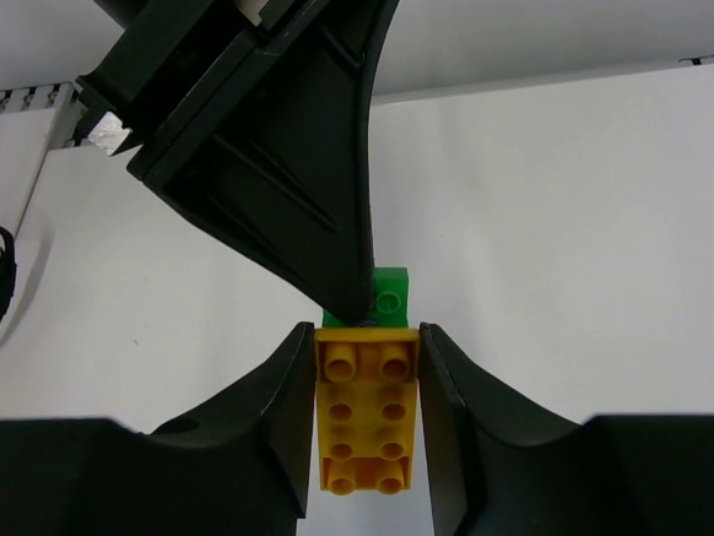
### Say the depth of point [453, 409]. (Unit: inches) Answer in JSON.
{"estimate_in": 3.3}

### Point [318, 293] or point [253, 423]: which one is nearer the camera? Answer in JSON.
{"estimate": "point [253, 423]"}

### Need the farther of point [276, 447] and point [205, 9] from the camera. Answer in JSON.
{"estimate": "point [205, 9]"}

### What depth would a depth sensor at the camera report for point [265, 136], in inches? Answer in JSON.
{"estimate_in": 5.4}

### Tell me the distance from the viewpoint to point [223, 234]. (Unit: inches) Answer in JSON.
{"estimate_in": 5.6}

